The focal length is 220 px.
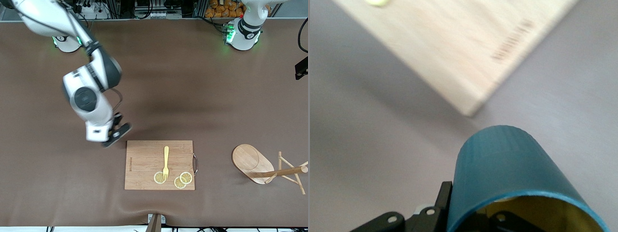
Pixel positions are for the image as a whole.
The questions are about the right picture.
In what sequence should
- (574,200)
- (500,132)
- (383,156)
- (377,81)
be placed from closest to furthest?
(574,200), (500,132), (377,81), (383,156)

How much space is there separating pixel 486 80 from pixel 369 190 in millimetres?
254

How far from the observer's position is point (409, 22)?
0.935 ft

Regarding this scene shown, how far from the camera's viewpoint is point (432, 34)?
287mm

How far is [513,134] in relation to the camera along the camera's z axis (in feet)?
0.500

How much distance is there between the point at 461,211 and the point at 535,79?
0.251m

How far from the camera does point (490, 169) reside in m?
0.111

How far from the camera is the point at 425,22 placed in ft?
0.930

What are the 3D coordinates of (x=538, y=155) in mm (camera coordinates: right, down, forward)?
(45, 24, 129)

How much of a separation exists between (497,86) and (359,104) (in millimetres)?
207

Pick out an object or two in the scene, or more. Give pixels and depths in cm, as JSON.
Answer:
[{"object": "cup", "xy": [512, 180], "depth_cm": 9.8}]

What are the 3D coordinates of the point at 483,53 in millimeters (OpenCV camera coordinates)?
(26, -83, 288)

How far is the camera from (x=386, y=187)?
35.1 cm

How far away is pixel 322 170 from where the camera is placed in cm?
35.0

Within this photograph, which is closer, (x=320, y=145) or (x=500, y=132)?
(x=500, y=132)

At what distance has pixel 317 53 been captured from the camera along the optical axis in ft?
1.012

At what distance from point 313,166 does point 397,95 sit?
182mm

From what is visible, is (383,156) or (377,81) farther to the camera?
(383,156)
